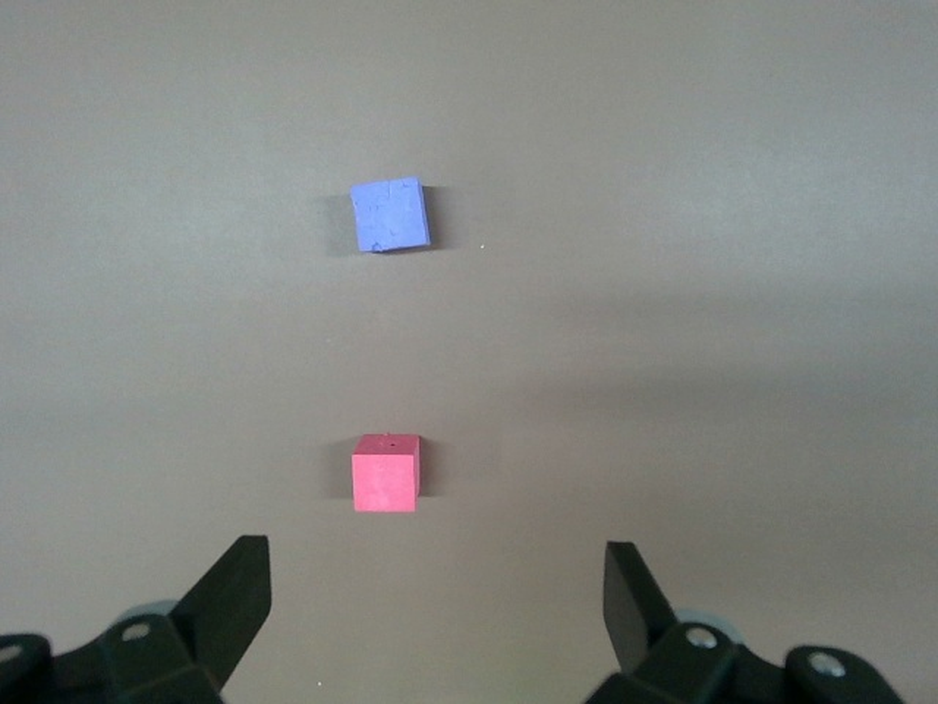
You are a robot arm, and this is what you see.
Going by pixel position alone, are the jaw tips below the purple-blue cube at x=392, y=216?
Yes

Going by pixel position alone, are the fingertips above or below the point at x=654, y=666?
Above

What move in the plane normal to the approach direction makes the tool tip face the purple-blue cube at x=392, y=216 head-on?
Left: 63 millimetres, up: 157 millimetres

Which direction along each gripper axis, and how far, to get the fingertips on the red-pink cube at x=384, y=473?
Left: 77 millimetres, down: 83 millimetres, forward: 381 millimetres

